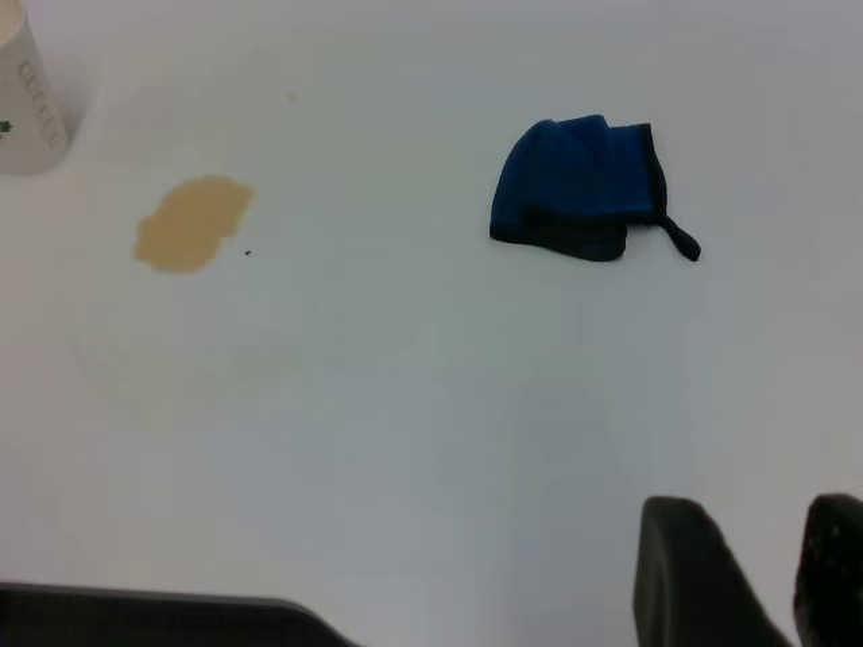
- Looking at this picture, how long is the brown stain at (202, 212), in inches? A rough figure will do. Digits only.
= 4
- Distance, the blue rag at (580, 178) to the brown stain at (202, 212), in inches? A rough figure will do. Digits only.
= 11
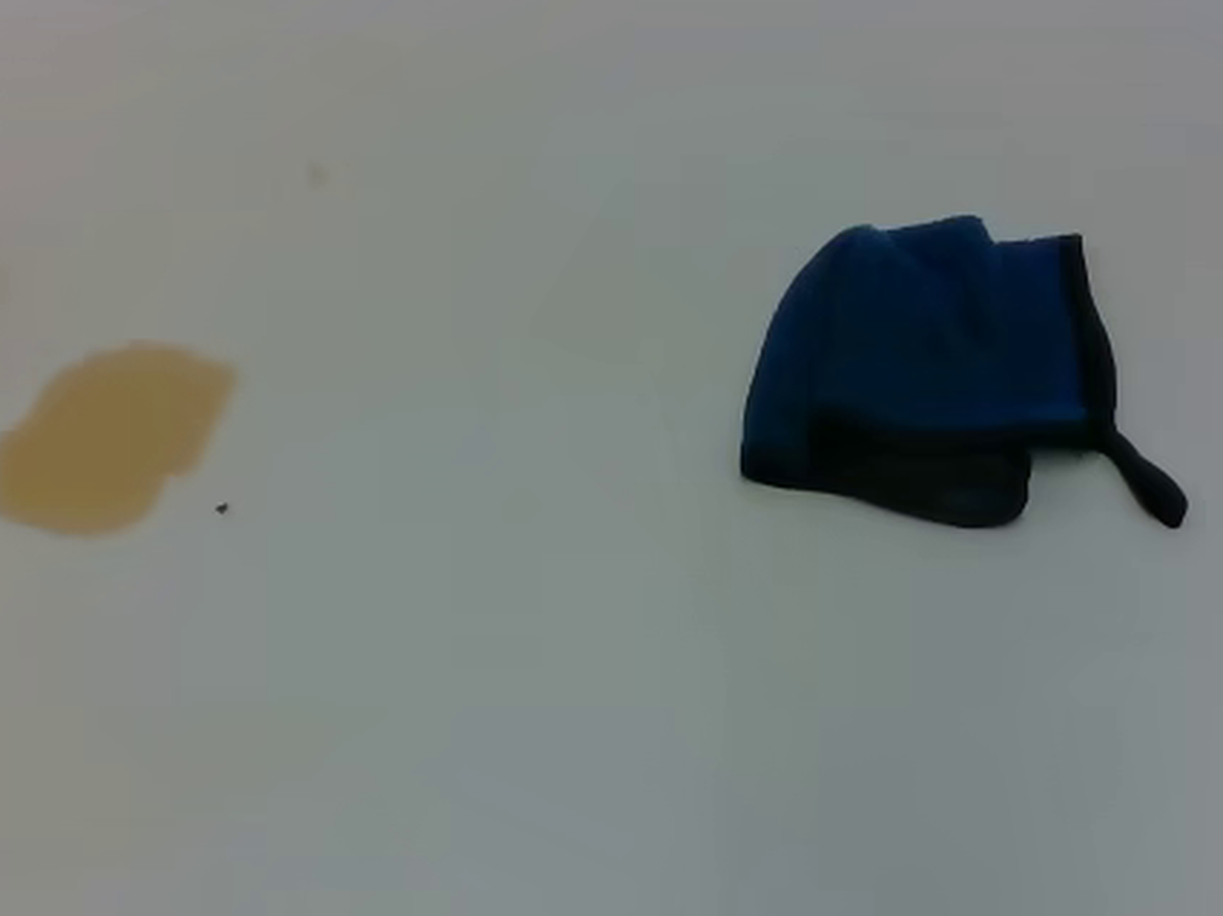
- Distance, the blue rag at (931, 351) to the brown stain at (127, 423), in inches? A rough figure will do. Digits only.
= 11
